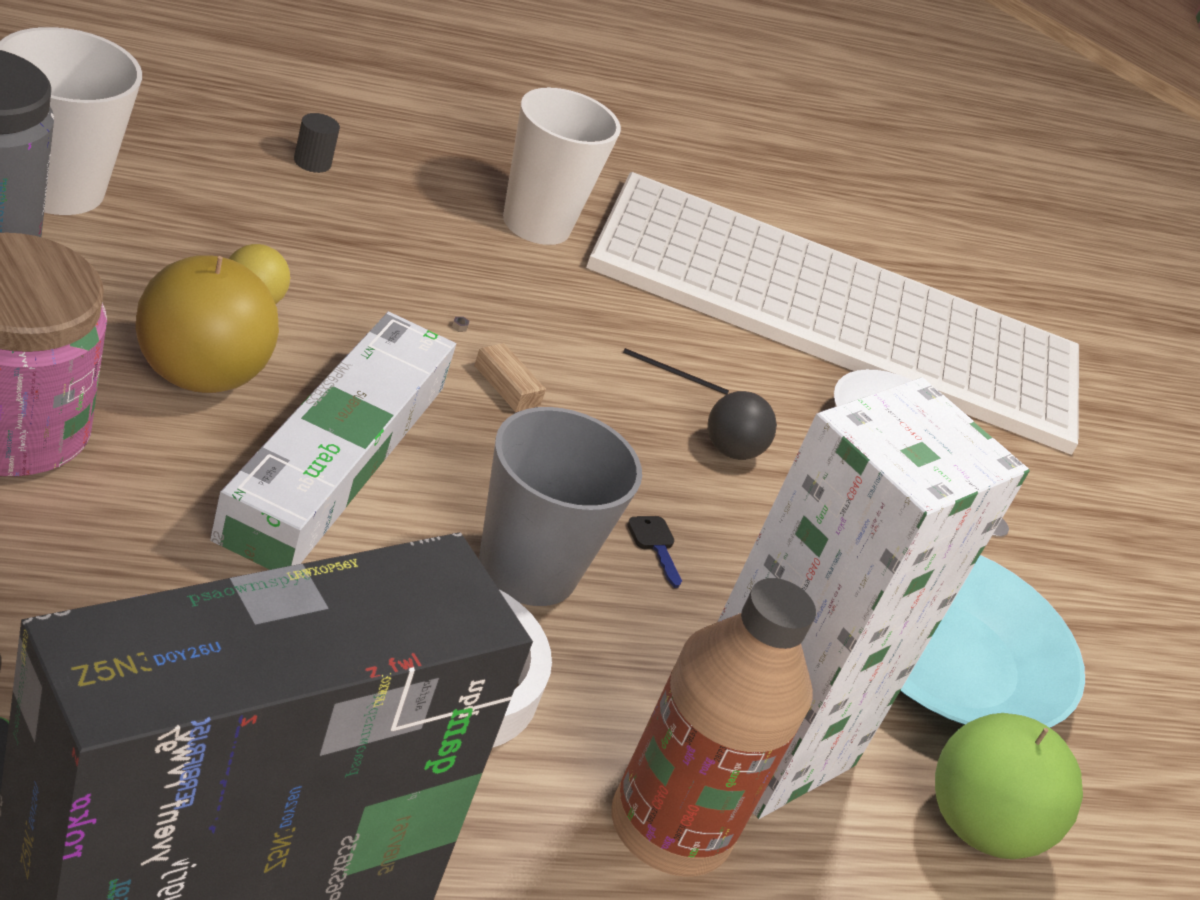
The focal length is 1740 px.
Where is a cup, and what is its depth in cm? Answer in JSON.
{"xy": [556, 162], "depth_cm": 116.1}
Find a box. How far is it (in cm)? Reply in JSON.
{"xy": [332, 444], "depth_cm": 93.4}
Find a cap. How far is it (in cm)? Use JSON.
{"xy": [316, 142], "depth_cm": 118.2}
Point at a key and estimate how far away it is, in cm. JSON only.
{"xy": [656, 540], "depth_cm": 100.3}
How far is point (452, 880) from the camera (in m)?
0.79
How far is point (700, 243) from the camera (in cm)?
124.0
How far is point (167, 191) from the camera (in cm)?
113.0
